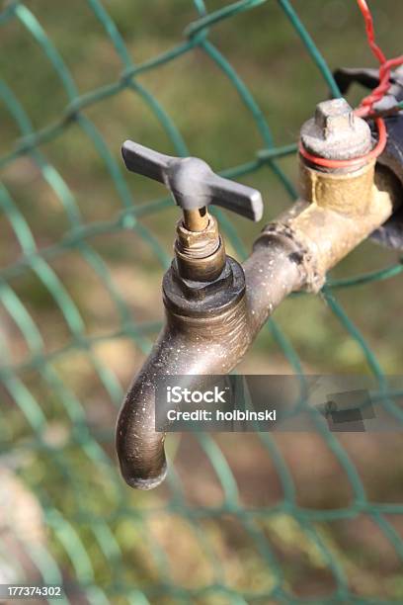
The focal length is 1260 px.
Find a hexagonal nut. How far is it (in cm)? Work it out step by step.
Position in the image: (336, 131)
Endpoints: (304, 124), (371, 141)
Size in the image = sqrt((371 - 304)^2 + (141 - 124)^2) = 69 px
True size: about 2.7 cm
Depth = focal length * true size / size in the image = 1260 * 2.7 / 69 = 49.3 cm
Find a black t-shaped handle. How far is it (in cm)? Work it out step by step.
Position in the image: (193, 181)
Endpoints: (121, 151), (262, 211)
Size in the image = sqrt((262 - 121)^2 + (211 - 151)^2) = 153 px
True size: about 5.3 cm
Depth = focal length * true size / size in the image = 1260 * 5.3 / 153 = 43.6 cm
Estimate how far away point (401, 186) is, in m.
0.54
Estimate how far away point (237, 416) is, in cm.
55.1
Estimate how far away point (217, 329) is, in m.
0.48
